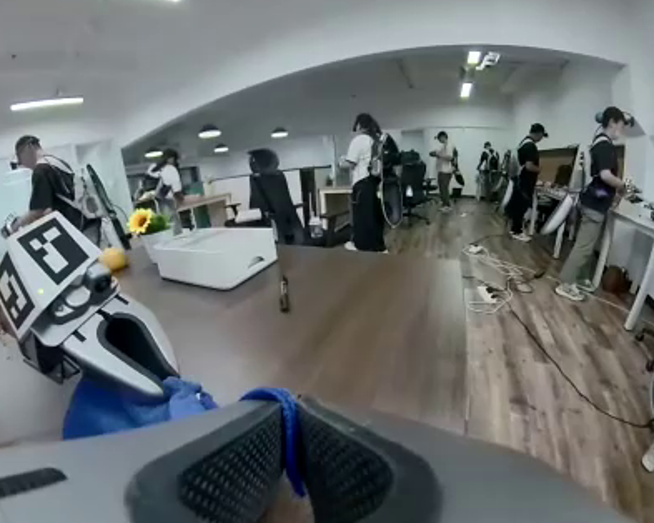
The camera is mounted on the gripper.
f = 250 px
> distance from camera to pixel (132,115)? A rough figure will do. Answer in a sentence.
The camera is 353 centimeters from pixel (132,115).
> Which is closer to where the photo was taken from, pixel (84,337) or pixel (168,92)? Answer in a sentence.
It looks like pixel (84,337) is nearer.
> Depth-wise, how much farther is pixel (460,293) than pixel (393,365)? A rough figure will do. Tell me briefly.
Approximately 15 centimeters.
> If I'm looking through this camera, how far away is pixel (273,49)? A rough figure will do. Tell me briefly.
About 240 centimeters.
